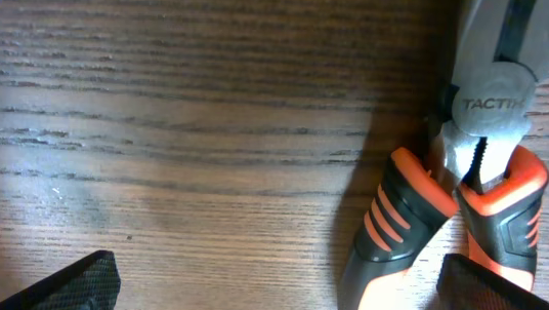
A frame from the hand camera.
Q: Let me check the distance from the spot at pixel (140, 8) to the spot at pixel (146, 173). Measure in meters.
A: Roughly 0.04 meters in a straight line.
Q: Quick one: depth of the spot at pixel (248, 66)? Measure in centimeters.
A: Estimated at 8 centimeters.
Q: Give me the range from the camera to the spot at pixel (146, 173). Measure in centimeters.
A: Around 10 centimeters.
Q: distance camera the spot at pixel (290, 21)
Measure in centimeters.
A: Somewhere near 7 centimeters.
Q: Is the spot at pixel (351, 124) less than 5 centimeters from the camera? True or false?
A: False
